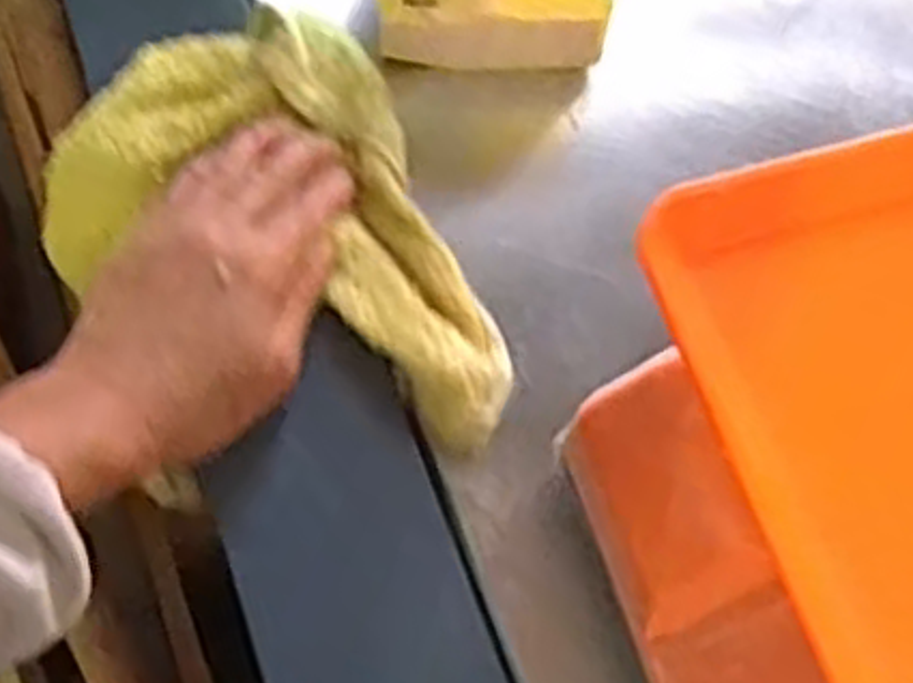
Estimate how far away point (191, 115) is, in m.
0.504
